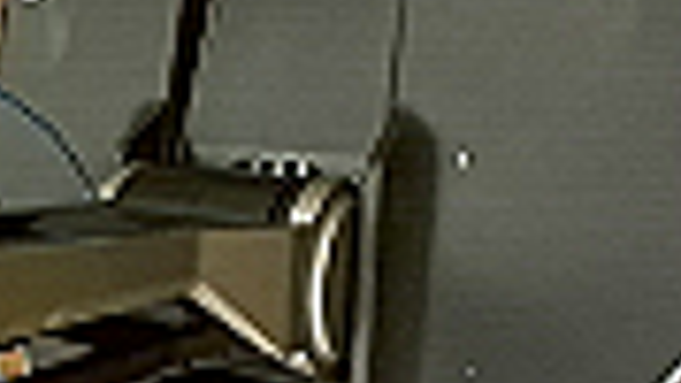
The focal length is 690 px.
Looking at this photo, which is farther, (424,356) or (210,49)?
(210,49)

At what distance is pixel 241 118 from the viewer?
1.827 ft

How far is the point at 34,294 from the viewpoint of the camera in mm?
231

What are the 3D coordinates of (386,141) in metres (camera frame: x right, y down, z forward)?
(0.029, -0.034, 0.472)

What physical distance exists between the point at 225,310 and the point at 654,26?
11.65 inches

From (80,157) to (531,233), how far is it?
0.366 metres

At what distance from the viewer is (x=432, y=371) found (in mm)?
450

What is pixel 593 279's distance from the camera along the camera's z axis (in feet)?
1.407

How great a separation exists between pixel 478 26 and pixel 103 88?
0.314 meters

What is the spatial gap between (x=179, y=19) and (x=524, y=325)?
0.348 metres

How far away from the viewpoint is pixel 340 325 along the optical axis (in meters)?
0.428

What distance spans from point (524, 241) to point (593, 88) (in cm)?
10.1

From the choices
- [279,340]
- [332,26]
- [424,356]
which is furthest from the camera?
[332,26]

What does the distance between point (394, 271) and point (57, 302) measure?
0.837 feet

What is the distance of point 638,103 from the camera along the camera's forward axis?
42.8 cm

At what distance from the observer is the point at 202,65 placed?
57.5 centimetres

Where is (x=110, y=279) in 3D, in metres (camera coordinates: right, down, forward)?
(-0.092, 0.036, 0.271)

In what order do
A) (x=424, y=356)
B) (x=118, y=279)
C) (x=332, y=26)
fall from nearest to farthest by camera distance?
1. (x=118, y=279)
2. (x=424, y=356)
3. (x=332, y=26)

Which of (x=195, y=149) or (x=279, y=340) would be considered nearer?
(x=279, y=340)

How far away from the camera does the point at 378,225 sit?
1.433 ft

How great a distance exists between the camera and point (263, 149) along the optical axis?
54.5 cm

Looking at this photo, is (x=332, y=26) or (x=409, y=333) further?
(x=332, y=26)

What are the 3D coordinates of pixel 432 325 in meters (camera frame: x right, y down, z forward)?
(0.056, 0.084, 0.452)
